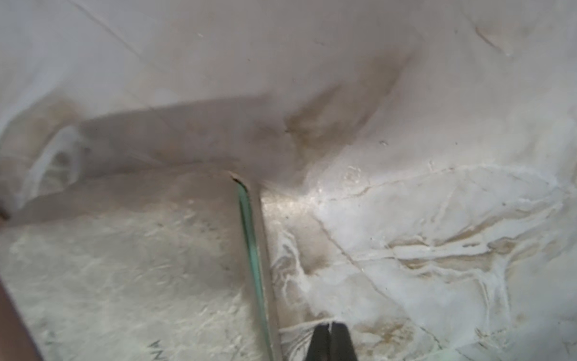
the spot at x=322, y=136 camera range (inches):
4.9
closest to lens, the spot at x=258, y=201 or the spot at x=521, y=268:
spot at x=258, y=201
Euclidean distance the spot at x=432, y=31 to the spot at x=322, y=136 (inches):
2.2
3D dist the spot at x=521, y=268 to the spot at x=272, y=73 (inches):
6.2
